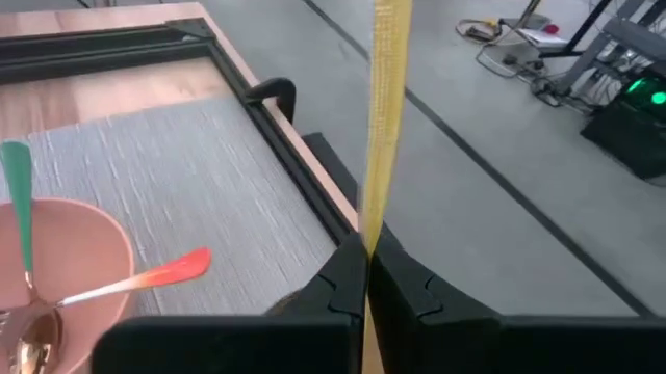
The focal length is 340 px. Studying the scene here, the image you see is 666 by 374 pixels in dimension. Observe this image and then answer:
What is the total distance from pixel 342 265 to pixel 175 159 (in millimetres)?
371

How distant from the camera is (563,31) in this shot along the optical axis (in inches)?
99.60

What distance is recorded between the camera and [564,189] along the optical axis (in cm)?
179.8

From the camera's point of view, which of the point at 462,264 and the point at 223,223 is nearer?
the point at 223,223

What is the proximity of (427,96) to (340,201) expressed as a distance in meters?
2.04

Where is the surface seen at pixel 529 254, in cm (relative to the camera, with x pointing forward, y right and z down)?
(144.3, 84.8, 28.6)

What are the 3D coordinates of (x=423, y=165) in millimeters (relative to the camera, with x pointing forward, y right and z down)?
(1786, 478, -118)

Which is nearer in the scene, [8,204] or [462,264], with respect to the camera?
[8,204]

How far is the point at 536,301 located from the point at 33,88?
1560 millimetres

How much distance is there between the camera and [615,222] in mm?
1682

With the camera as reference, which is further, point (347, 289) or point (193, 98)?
point (193, 98)

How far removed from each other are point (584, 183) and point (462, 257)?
1026 millimetres

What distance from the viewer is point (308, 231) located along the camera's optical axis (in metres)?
0.37

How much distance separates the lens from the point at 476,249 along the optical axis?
1.42 m

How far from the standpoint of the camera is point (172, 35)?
0.53m

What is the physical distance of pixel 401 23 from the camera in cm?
8.5

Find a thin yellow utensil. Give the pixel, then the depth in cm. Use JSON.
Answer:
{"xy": [387, 124], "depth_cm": 9.2}

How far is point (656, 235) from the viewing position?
165.9 cm
